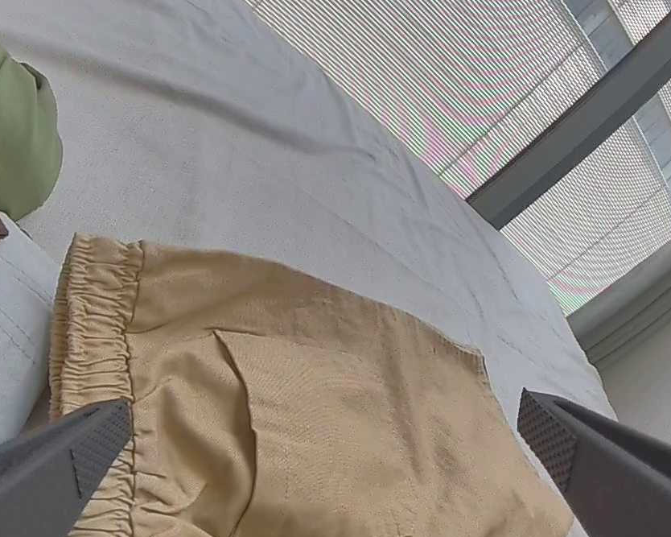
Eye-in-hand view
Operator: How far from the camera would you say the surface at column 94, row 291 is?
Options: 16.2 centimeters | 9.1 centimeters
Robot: 16.2 centimeters
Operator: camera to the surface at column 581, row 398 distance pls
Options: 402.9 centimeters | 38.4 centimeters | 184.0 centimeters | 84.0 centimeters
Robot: 84.0 centimeters
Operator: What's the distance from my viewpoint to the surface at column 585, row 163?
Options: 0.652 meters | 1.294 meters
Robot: 1.294 meters
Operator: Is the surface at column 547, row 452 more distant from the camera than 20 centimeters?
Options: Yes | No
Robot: No
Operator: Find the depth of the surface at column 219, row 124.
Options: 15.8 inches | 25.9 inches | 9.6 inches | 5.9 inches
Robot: 15.8 inches
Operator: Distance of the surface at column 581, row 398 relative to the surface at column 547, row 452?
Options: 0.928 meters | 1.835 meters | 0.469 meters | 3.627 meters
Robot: 0.928 meters
